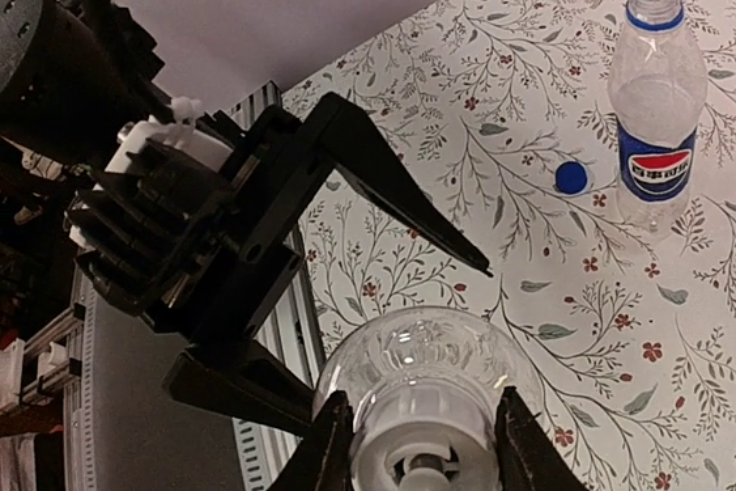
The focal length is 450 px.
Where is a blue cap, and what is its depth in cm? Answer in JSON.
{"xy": [571, 177], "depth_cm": 40.3}
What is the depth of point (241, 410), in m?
0.14
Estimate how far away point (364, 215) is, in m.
0.49
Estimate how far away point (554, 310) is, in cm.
35.2
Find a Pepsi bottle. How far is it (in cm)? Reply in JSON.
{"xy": [659, 75], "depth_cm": 20.7}
